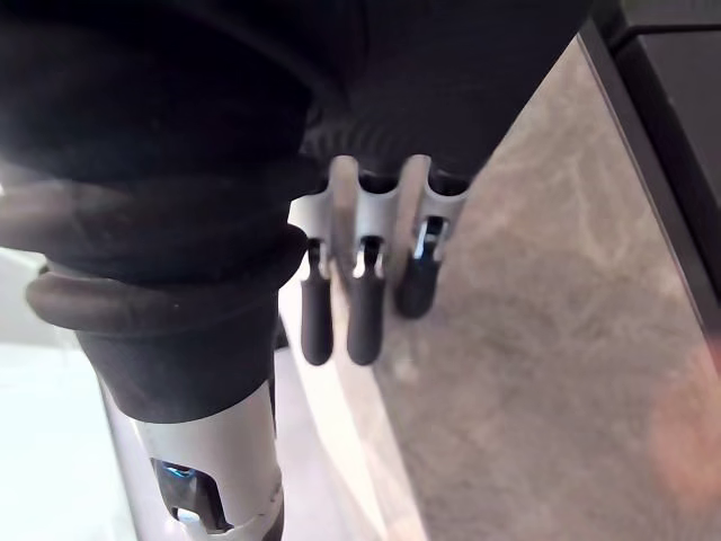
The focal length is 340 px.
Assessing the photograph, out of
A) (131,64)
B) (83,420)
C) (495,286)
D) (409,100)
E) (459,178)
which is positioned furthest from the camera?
(83,420)

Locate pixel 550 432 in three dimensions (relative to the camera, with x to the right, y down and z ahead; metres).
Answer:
(0.100, 0.075, 0.170)

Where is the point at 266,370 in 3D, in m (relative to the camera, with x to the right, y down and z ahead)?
(-0.018, 0.019, 0.074)

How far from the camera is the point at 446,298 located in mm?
172

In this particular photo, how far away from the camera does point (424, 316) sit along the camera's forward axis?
6.57 inches

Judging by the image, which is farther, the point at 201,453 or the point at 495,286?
the point at 495,286

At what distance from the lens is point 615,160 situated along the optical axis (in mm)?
207

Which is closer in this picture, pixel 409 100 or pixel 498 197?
pixel 409 100

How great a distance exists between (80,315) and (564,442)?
20.5 centimetres

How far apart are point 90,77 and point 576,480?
8.97 inches

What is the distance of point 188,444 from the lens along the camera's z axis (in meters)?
0.069

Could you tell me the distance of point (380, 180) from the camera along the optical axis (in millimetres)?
117

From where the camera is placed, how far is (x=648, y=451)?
18.0 centimetres

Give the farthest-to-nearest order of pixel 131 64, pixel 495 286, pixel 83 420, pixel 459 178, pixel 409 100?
pixel 83 420, pixel 495 286, pixel 459 178, pixel 409 100, pixel 131 64

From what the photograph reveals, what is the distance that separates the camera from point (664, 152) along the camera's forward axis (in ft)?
0.744

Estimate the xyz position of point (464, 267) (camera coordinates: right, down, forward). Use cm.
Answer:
(5.9, -0.8, 17.8)

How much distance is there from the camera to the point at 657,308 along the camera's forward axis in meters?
0.195

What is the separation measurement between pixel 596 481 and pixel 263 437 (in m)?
0.184

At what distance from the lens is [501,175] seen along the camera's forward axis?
19.2 cm

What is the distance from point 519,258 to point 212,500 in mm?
175

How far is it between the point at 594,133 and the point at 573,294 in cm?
10.3

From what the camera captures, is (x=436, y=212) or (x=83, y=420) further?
(x=83, y=420)

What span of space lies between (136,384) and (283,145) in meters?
0.049
